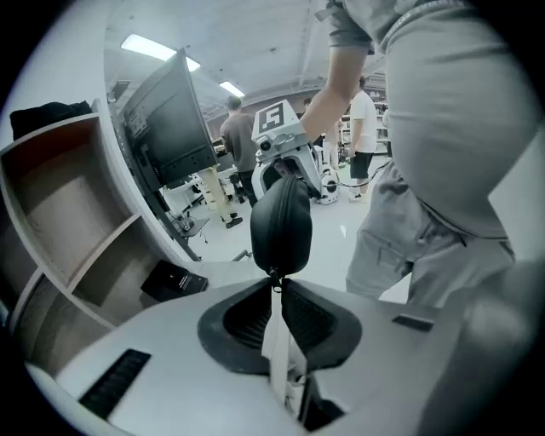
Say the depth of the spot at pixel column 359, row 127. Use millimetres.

The range from the camera to the spot at pixel column 359, row 127 is 1014 millimetres.

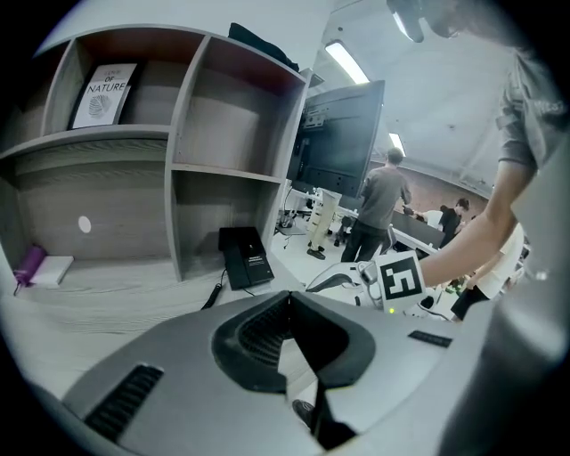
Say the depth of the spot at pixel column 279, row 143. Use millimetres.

The range from the camera to the spot at pixel column 279, row 143 is 342 millimetres.

